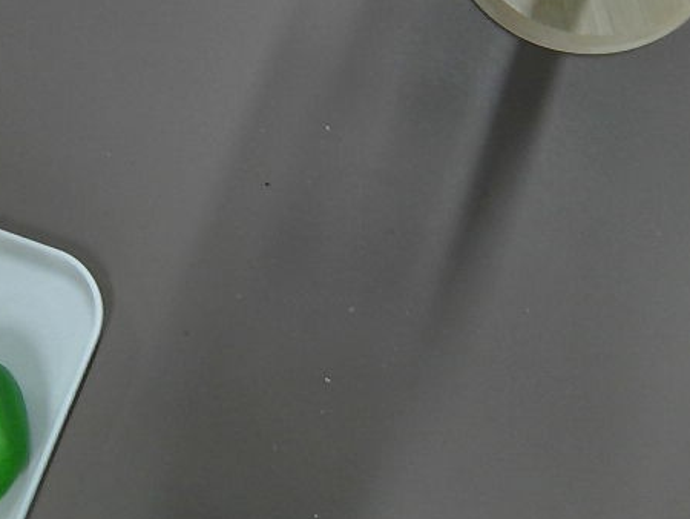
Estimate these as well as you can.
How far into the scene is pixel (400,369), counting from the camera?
I'd say 0.350 m.
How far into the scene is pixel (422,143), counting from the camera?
I'd say 0.369 m.
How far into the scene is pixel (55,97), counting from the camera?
I'd say 0.375 m.
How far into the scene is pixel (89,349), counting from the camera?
I'd say 0.345 m.
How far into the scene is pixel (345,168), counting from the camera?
I'd say 0.367 m.
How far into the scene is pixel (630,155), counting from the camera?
I'd say 0.367 m.
